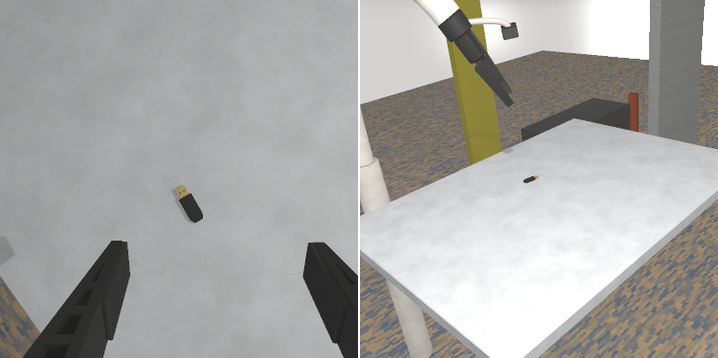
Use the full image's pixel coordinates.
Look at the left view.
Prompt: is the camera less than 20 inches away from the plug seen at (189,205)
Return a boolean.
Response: True

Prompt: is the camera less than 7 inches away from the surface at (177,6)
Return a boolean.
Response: False

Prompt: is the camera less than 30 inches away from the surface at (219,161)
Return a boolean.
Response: True

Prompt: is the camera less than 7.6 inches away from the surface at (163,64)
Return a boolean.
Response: False

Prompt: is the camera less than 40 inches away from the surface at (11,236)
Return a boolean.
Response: True

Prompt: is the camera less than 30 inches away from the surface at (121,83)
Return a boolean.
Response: True

